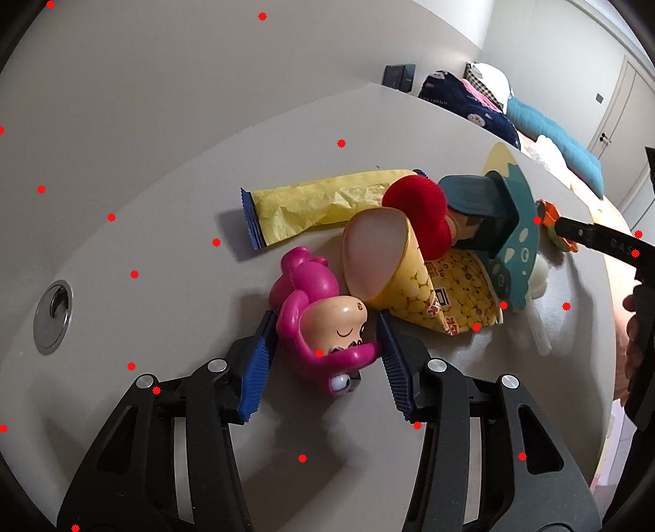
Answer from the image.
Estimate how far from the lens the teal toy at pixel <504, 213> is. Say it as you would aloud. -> twelve centimetres
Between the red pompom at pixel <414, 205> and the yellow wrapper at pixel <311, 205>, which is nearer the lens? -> the red pompom
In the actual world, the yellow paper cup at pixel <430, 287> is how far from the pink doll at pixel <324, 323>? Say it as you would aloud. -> five centimetres
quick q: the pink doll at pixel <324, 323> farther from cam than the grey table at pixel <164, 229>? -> no
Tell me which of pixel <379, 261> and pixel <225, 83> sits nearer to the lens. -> pixel <379, 261>
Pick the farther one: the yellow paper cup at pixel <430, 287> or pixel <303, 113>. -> pixel <303, 113>
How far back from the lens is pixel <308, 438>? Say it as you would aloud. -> nine centimetres
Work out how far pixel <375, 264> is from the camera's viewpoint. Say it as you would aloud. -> eleven centimetres
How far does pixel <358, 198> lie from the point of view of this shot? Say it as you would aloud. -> sixteen centimetres
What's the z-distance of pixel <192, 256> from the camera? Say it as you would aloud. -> fourteen centimetres
